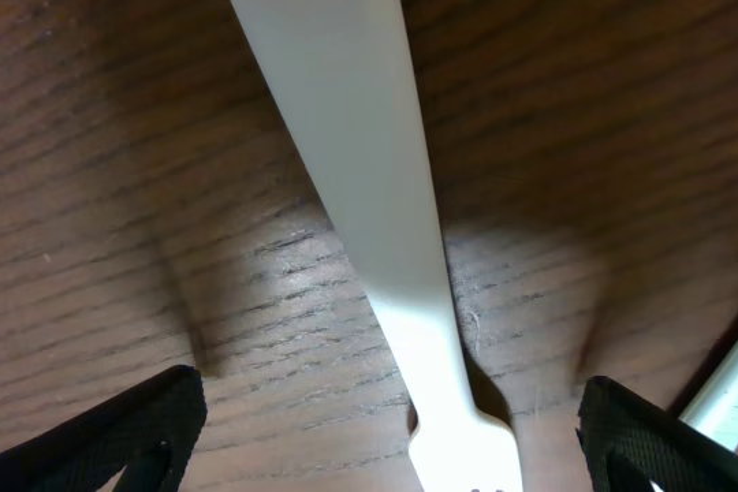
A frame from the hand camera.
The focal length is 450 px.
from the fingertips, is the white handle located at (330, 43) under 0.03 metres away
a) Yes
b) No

b)

